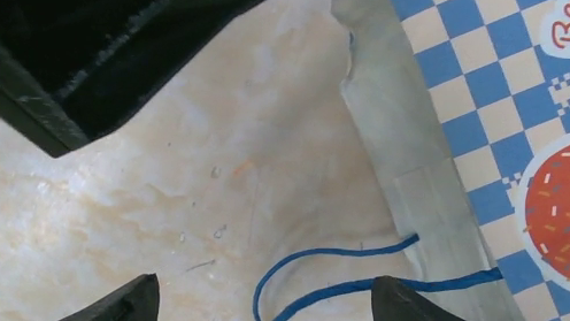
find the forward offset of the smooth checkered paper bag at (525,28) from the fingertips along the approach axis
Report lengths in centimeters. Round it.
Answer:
Around 5 cm forward.
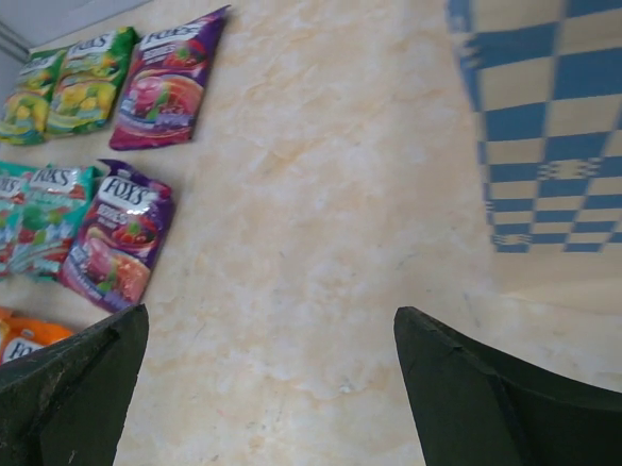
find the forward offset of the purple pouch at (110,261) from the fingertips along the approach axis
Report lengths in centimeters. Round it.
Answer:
Around 19 cm forward.
